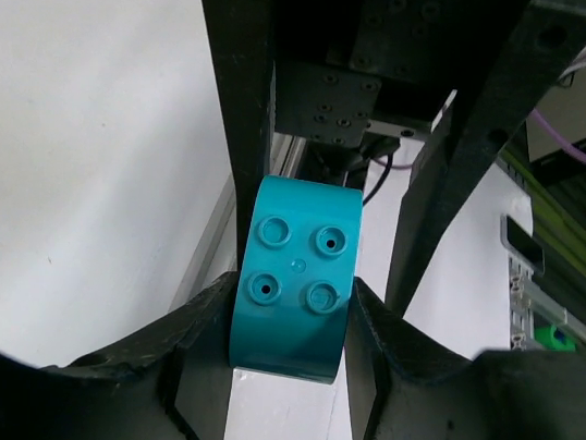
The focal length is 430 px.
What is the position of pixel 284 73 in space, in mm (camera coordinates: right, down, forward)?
(-3, -55, 162)

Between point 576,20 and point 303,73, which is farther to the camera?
point 303,73

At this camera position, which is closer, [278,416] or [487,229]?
[278,416]

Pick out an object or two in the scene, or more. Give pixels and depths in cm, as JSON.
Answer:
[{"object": "teal brick", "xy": [294, 286], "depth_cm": 12.2}]

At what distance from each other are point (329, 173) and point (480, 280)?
14.46 inches

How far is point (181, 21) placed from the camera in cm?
54.0

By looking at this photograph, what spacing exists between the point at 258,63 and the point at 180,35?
45.6 centimetres

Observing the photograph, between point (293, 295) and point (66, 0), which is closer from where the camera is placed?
point (293, 295)

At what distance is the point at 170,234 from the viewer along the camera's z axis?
0.434 m

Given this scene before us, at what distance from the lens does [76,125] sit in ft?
1.365

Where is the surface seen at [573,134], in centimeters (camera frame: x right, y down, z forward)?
(206.7, -63.1, 308.0)

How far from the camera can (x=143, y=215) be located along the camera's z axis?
424 millimetres

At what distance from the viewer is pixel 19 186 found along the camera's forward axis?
1.207 feet

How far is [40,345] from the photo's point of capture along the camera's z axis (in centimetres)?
33.6

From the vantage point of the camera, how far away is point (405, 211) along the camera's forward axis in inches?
7.02

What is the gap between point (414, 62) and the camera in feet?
0.471

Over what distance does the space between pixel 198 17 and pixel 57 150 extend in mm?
271

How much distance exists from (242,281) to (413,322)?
0.529 meters
